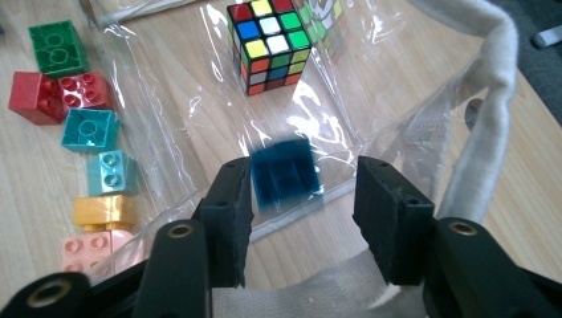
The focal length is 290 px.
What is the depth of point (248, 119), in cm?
27.1
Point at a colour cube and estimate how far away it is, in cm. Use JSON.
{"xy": [268, 37], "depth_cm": 23.0}
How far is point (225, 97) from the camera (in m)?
0.273
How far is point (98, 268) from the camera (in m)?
0.194
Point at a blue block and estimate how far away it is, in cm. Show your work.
Location: (92, 125)
Edges: (88, 151), (91, 110)
Apparent span = sqrt((91 - 88)^2 + (151 - 110)^2) = 41 px
Actual span ≈ 3.3 cm
Distance = focal length * actual span / apparent span = 290 * 3.3 / 41 = 23.3 cm
